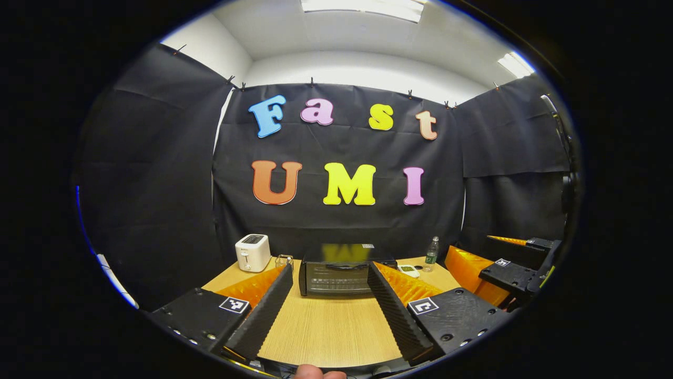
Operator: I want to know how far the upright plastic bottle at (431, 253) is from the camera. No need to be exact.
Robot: 26 in.
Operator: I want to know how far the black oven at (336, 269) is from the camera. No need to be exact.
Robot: 20 in.
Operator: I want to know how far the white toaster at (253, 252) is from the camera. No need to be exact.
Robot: 25 in.
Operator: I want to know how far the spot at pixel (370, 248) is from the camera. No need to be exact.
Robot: 26 in.
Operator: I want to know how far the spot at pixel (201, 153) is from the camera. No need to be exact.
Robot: 29 in.
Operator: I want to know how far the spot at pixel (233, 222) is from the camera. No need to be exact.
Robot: 37 in.
